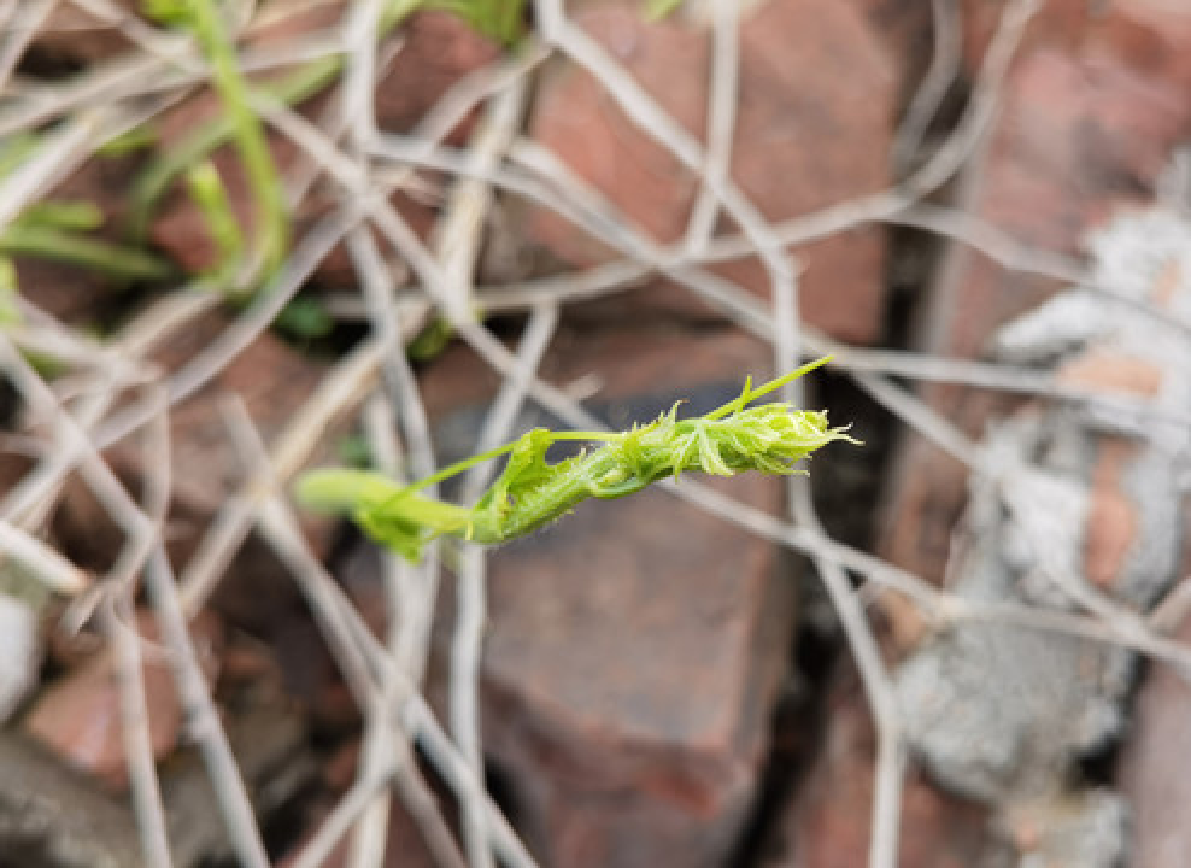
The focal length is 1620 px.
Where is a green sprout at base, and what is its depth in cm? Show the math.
Location: (577, 476)
Edges: (307, 505), (842, 432)
Size in pixels = sqrt((842 - 307)^2 + (505 - 432)^2) = 540 px
Physical size ≈ 7.5 cm
Distance from the camera = focal length * physical size / size in pixels = 1620 * 7.5 / 540 = 22.5 cm
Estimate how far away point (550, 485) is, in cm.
22.8
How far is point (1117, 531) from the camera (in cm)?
33.4
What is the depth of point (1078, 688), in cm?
33.5
